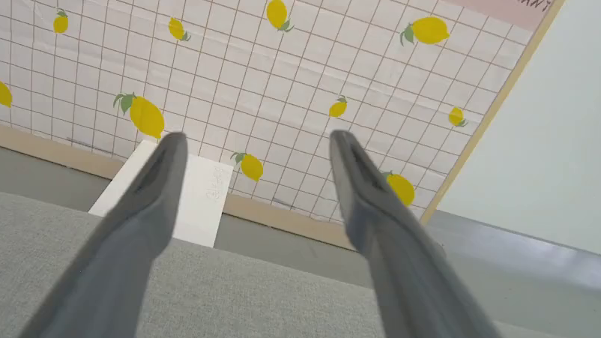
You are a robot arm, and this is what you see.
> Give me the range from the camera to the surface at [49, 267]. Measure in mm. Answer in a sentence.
The camera is separated from the surface at [49, 267] by 266 mm.
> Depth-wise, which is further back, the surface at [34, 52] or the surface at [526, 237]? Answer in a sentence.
Of the surface at [34, 52] and the surface at [526, 237], the one sitting further away is the surface at [526, 237].
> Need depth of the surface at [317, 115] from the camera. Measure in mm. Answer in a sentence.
The estimated depth of the surface at [317, 115] from the camera is 785 mm.
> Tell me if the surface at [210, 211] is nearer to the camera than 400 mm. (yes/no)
No
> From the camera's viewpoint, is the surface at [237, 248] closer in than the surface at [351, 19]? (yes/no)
No
